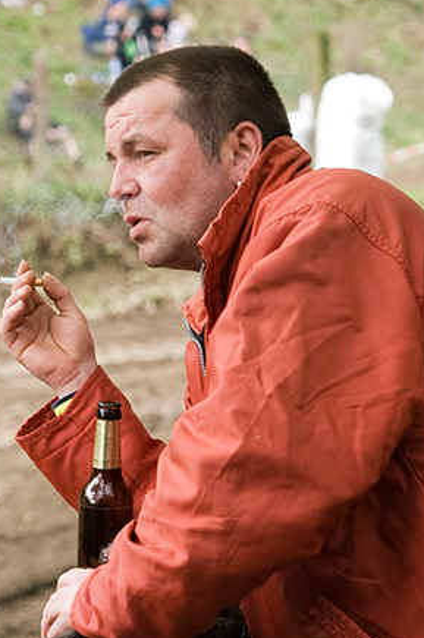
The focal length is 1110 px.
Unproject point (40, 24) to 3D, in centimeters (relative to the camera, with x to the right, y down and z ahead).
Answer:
(-271, -465, 1731)

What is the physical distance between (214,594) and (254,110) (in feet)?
2.80

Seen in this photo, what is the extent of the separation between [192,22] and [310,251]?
1754 centimetres

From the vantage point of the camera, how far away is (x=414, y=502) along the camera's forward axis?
157 cm

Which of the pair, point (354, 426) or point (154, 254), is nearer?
point (354, 426)

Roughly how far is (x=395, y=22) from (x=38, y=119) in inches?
425

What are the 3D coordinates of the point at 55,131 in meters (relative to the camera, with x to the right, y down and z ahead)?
(-1.90, -2.27, 13.34)

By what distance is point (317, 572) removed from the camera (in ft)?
5.38

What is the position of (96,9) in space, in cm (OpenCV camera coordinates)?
(-192, -512, 1812)

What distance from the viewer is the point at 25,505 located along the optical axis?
21.3ft

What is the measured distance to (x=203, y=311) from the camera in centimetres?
189

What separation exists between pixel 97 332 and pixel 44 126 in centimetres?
402

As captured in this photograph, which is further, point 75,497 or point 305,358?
point 75,497

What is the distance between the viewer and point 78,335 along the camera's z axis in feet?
7.29

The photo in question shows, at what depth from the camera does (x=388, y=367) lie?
1.44 m

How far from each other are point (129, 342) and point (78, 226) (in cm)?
203

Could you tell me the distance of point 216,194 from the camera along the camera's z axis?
1.92 m

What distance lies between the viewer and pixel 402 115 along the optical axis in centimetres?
1846

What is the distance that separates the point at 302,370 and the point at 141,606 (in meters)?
0.40

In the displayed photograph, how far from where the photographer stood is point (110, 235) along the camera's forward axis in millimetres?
11287

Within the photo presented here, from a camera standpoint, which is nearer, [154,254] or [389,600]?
[389,600]

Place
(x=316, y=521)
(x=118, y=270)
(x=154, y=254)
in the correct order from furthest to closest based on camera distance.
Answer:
(x=118, y=270) → (x=154, y=254) → (x=316, y=521)

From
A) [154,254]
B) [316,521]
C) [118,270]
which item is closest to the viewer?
[316,521]
